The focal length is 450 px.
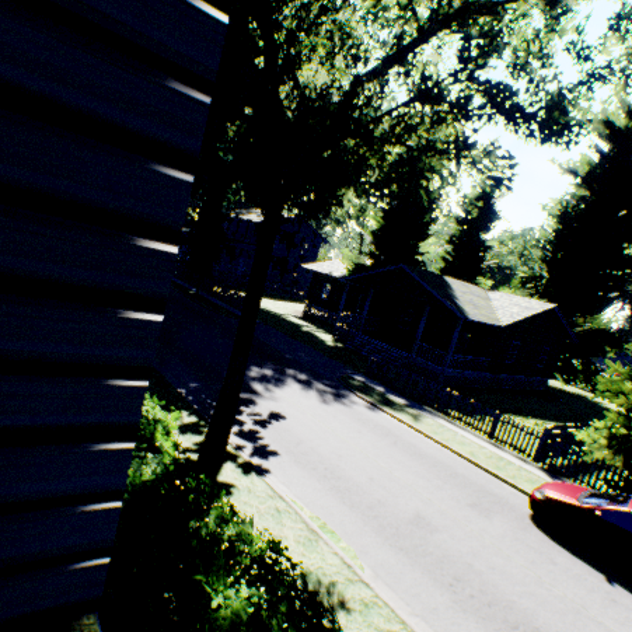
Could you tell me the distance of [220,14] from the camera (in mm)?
954

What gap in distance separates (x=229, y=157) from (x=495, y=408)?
3883 centimetres

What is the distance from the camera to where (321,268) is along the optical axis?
44.4 meters

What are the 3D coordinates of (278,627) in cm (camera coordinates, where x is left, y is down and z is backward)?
(38, 303, -428)

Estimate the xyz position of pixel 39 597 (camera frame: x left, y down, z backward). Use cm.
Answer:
(68, 69, -103)

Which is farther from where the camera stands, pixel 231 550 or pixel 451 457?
pixel 451 457

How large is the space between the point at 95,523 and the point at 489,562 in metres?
11.5

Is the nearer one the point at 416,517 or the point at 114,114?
the point at 114,114

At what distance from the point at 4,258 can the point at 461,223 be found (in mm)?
49515

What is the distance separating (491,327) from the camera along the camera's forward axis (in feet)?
104

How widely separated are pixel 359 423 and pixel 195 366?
705cm

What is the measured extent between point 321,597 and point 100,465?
7869mm

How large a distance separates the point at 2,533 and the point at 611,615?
1261 centimetres

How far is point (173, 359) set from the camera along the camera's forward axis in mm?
18381

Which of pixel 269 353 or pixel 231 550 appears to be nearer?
pixel 231 550

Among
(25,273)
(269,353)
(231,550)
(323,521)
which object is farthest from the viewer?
(269,353)

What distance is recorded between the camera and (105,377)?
3.27ft

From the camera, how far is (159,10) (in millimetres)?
877

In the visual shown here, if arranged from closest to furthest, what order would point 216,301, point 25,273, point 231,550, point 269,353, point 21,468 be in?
point 25,273 < point 21,468 < point 231,550 < point 269,353 < point 216,301

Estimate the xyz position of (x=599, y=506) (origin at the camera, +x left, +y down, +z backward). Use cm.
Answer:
(-735, 501, -1234)

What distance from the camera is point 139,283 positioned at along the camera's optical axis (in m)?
0.99

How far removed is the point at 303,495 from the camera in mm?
10830

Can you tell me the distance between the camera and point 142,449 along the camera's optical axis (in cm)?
717
